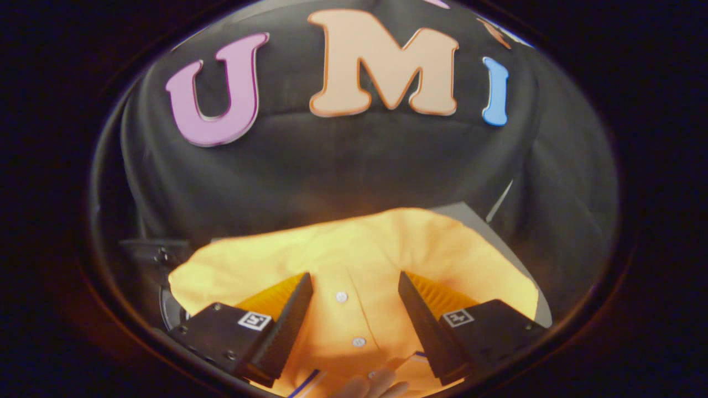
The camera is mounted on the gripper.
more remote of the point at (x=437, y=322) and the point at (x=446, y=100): The point at (x=446, y=100).
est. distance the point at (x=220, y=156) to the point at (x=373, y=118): 35.9 centimetres.
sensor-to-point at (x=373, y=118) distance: 32.7 centimetres.
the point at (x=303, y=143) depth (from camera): 34.2 centimetres.
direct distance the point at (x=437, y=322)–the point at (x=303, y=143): 38.2 centimetres.
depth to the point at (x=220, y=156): 31.8 centimetres.
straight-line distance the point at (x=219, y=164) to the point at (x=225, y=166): 1.7 centimetres.
